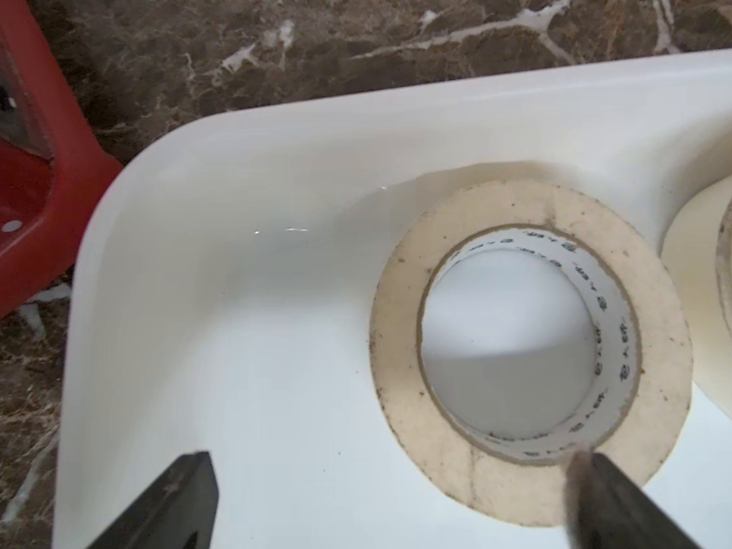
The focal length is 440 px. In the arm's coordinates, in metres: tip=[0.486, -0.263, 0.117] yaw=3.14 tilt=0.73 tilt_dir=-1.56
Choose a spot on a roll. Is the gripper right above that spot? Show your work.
Roll: at (496, 472)
Going straight down, the gripper lands at: (393, 426)
Error right in the picture ≈ 0.035 m
Error up in the picture ≈ -0.014 m
Picture right, in the arm's axes = (cos(yaw), sin(yaw)) = (cos(3.14), sin(3.14)) = (-1.000, 0.002)
Picture up, in the arm's axes = (-sin(yaw), cos(yaw)) = (-0.002, -1.000)
Move = error right × picture right + error up × picture up = 0.035 × (-1.000, 0.002) + (-0.014) × (-0.002, -1.000) = (-0.035, 0.014) m
Goal = tip + move = (0.486, -0.263) + (-0.035, 0.014) = (0.451, -0.249) m
Length of the move = √((-0.035)² + 0.014²) = 0.038 m
Lined up (within 0.02 m)? 0.038 ≥ 0.02, so no
